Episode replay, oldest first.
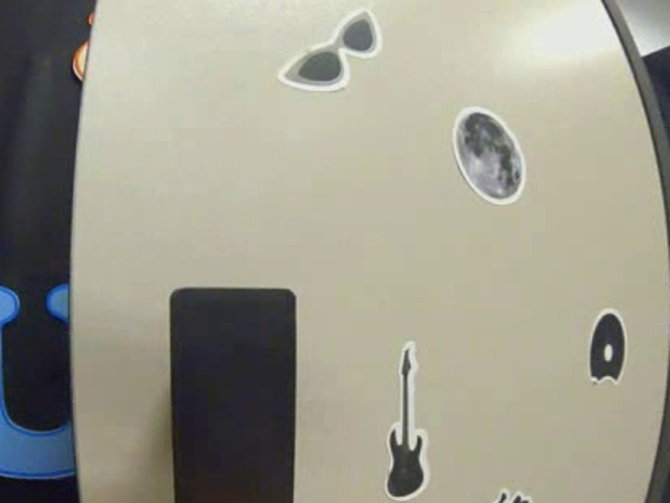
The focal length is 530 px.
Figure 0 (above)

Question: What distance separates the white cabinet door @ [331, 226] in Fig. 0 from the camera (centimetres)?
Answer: 19.7 cm

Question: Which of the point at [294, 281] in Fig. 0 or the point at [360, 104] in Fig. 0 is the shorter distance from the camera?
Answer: The point at [294, 281] in Fig. 0

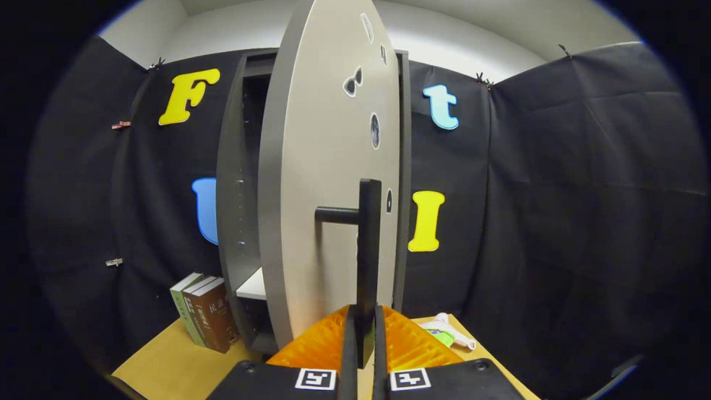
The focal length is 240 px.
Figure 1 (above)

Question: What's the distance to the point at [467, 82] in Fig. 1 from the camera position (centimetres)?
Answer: 105.9 cm

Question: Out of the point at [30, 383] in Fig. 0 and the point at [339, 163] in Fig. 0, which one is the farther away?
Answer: The point at [30, 383] in Fig. 0

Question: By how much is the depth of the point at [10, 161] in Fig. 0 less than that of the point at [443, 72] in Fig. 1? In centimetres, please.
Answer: 38.9 cm

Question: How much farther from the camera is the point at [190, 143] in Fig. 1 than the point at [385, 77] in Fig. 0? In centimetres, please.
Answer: 58.6 cm

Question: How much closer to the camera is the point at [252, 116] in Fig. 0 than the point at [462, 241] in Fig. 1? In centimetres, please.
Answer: 89.9 cm

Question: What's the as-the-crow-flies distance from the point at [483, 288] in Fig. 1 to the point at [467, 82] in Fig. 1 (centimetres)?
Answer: 130.5 cm

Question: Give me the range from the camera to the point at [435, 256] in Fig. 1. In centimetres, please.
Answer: 106.5 cm

